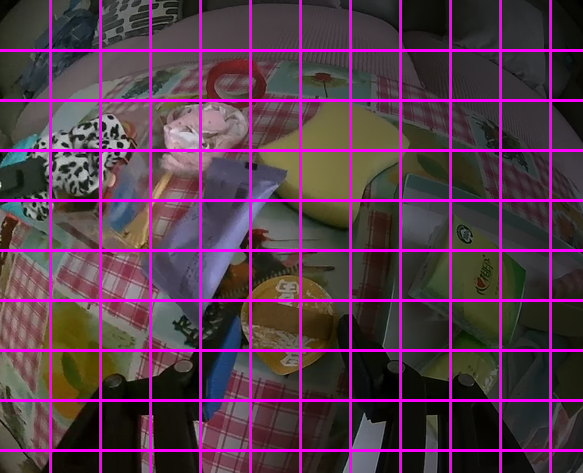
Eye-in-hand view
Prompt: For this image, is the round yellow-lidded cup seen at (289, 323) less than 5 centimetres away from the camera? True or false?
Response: false

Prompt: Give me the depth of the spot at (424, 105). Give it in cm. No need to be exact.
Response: 23 centimetres

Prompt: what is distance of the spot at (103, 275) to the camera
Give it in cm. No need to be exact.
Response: 15 centimetres

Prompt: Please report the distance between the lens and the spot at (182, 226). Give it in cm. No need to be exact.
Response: 15 centimetres

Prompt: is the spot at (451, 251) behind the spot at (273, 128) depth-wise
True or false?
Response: false

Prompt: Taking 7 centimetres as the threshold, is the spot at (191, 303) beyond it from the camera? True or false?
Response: true

